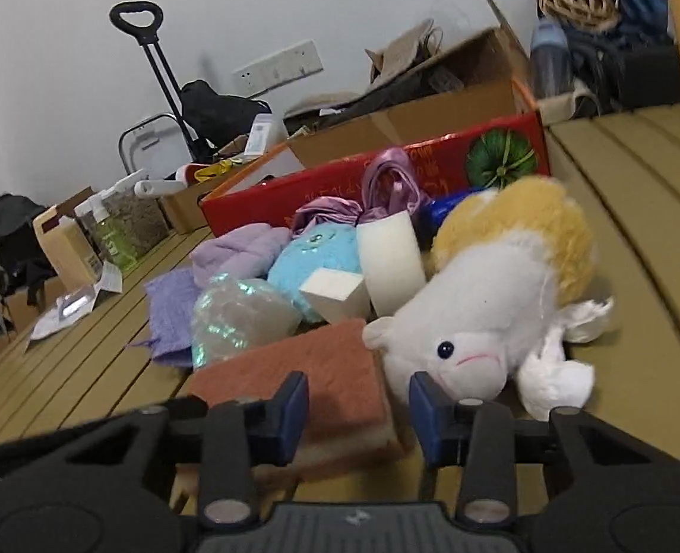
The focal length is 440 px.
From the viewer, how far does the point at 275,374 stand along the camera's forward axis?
18.5 centimetres

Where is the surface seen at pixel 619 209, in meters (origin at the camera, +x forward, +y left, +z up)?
(0.280, -0.208, 0.050)

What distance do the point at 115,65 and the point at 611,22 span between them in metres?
1.37

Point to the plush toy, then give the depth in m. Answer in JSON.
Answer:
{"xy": [489, 319], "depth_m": 0.167}

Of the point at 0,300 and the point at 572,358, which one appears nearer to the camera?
the point at 572,358

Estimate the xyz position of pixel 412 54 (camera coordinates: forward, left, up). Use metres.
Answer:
(0.681, -0.120, 0.378)

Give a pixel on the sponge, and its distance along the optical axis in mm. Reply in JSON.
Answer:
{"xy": [323, 372], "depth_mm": 191}

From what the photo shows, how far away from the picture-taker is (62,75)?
1.21 meters

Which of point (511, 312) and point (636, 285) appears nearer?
point (511, 312)

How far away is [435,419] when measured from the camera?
9.9 cm

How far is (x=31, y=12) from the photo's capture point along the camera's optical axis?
3.595 feet

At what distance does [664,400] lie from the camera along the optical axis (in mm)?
146

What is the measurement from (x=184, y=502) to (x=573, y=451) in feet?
0.58

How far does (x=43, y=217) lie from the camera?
0.60m

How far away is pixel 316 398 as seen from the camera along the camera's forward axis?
18.0 cm

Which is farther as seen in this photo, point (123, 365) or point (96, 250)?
point (96, 250)

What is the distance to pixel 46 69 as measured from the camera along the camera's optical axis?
1210 millimetres

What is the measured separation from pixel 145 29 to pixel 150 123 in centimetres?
42.7

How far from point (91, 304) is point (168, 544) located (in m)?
0.62
